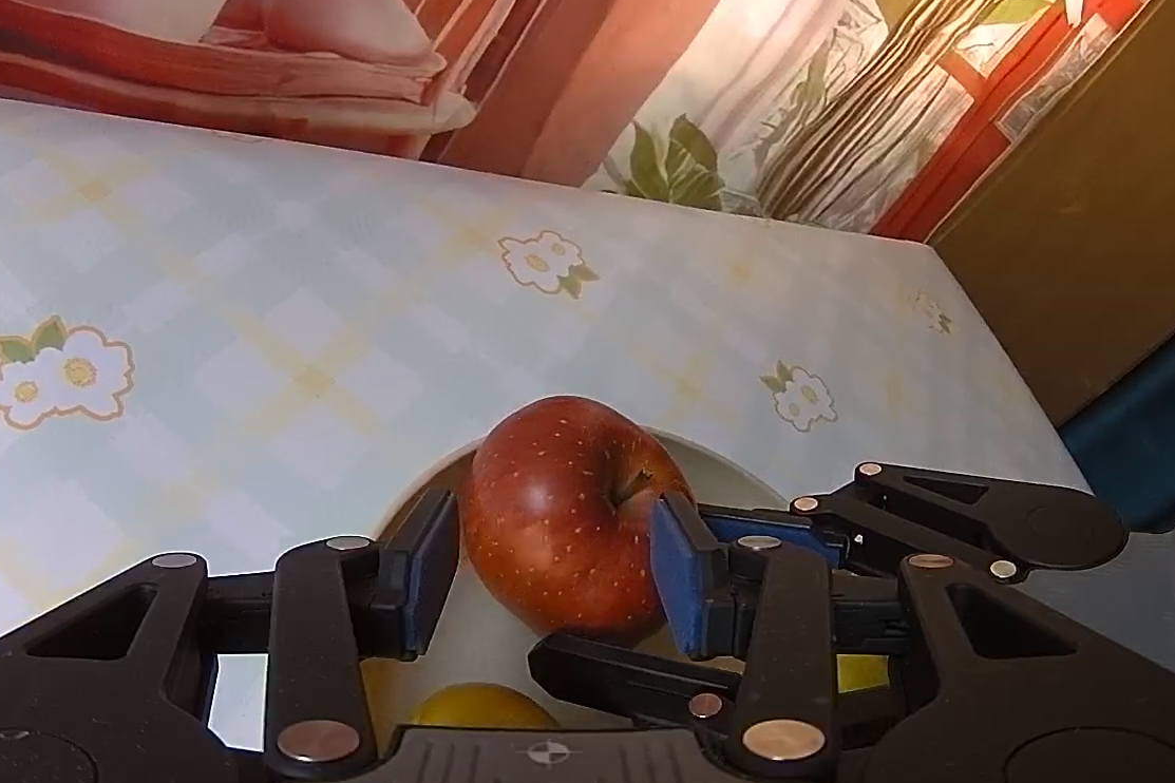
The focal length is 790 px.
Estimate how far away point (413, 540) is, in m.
0.12
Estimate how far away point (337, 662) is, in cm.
7.4
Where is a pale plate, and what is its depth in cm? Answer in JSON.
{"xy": [719, 470], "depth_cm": 26.3}
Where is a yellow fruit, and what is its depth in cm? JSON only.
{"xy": [481, 706], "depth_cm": 15.7}
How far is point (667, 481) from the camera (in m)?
0.20
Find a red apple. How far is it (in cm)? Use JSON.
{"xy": [566, 516], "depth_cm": 18.2}
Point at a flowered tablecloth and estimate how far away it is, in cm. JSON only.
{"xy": [144, 294], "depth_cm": 22.9}
